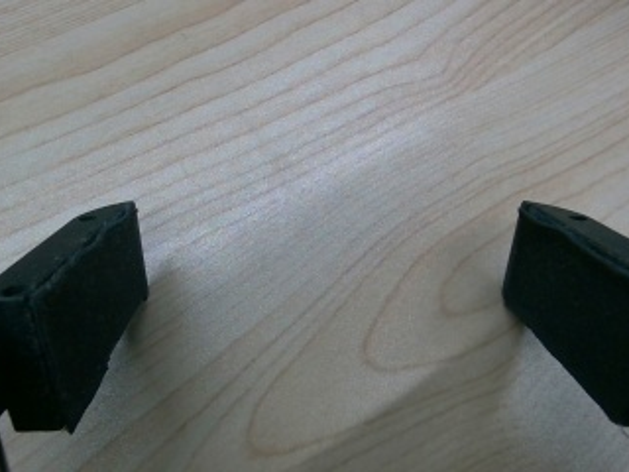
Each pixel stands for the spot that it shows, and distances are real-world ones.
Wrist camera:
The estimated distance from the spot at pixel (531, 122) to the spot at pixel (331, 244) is 71mm.
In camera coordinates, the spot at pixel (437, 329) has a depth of 100mm.
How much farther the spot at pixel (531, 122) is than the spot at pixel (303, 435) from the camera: 36mm.
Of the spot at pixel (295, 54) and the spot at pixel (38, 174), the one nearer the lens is the spot at pixel (38, 174).
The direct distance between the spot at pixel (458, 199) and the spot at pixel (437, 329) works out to 36mm.
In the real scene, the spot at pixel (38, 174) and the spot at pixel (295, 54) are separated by 81mm, point to point.
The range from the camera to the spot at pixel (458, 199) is 114mm.
